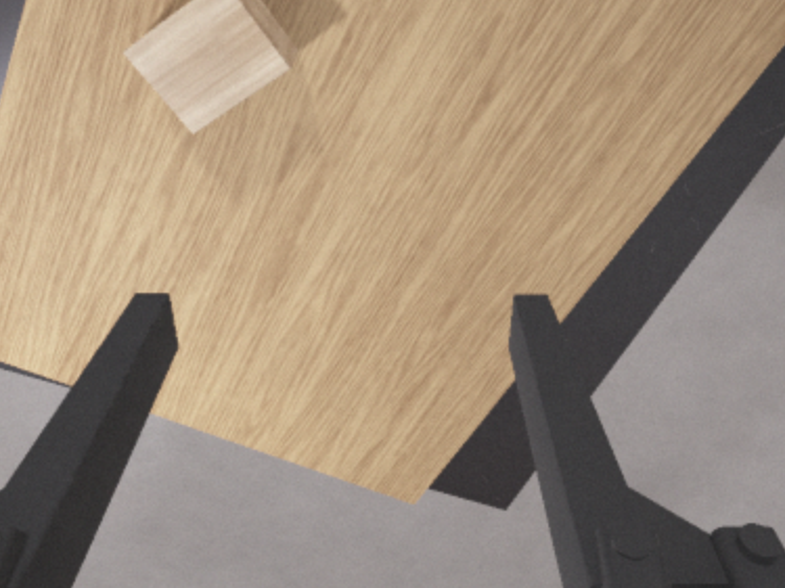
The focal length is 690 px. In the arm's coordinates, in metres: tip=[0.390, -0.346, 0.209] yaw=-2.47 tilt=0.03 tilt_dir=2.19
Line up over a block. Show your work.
Block: at (214, 51)
Spot straight below the gripper: (377, 15)
Gap right in the image: about -0.076 m
Gap up in the image: about -0.011 m
Image right, in the arm's axes = (cos(yaw), sin(yaw)) = (cos(-2.47), sin(-2.47)) = (-0.783, -0.622)
Image up, in the arm's axes = (-sin(yaw), cos(yaw)) = (0.622, -0.783)
Move = gap right * image right + gap up * image up = -0.076 * (-0.783, -0.622) + (-0.011) * (0.622, -0.783) = (0.053, 0.056) m
New position = tip + move = (0.390, -0.346) + (0.053, 0.056) = (0.443, -0.290) m
Length of the move = sqrt(0.053^2 + 0.056^2) = 0.077 m
Lined up already (within 0.02 m)? 0.077 >= 0.02, so no
